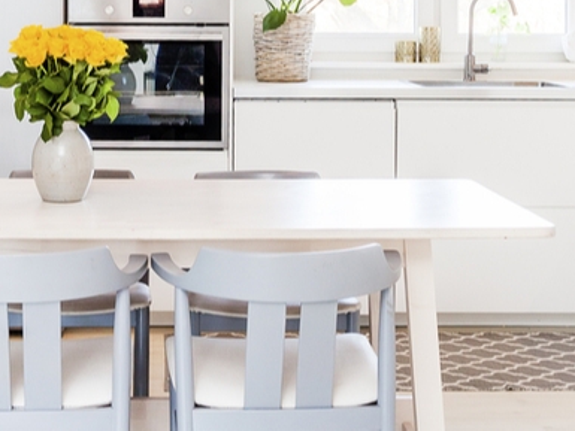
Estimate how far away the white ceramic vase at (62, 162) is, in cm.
252.1
